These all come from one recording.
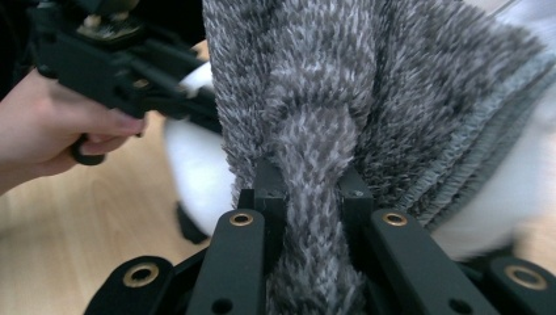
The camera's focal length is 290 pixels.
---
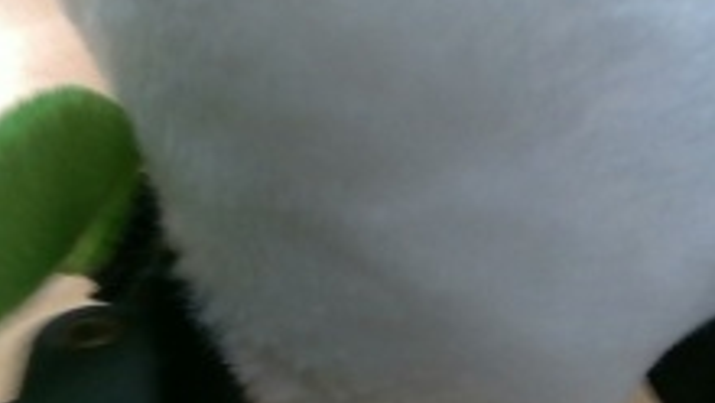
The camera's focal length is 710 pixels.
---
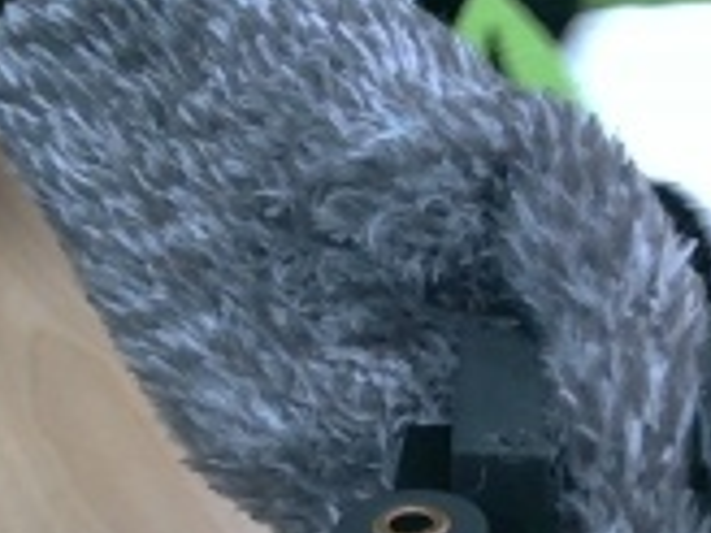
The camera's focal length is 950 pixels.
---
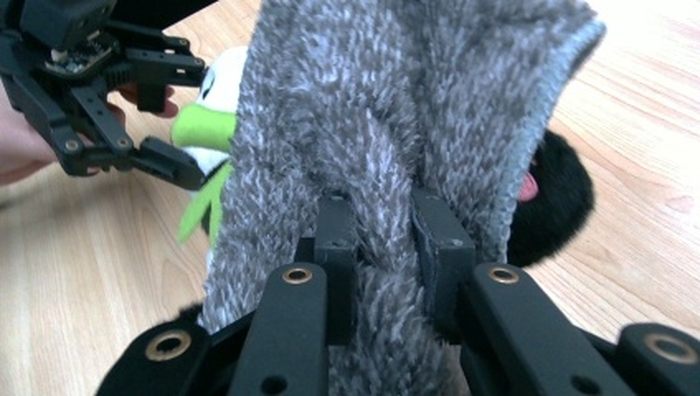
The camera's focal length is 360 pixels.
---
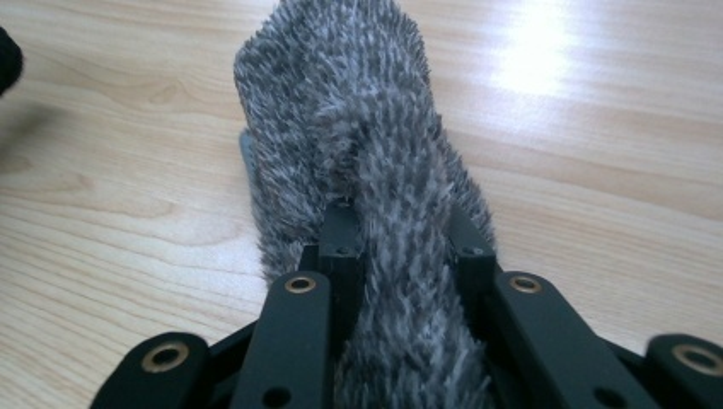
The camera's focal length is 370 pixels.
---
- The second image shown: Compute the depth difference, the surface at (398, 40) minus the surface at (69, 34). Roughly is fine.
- Depth difference is -10 in.
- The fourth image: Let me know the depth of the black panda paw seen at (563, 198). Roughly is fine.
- 4 in or so.
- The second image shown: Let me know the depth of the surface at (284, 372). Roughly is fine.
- That's 3 in.
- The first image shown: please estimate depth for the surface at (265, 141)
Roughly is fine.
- That's 4 in.
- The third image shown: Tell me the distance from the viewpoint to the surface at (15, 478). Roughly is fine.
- It's 10 in away.
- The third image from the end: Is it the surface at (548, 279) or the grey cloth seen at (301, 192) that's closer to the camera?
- The surface at (548, 279) is in front.
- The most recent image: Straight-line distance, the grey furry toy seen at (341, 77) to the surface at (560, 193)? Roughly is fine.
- It's about 4 in.
